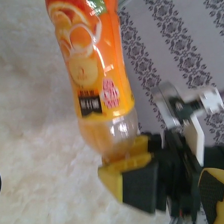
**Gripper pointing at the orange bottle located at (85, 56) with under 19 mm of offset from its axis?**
no

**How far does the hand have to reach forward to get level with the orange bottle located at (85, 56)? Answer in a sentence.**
Ignoring sideways offset, the orange bottle located at (85, 56) is ahead of the fingertips along the gripper's pointing direction by 95 mm.

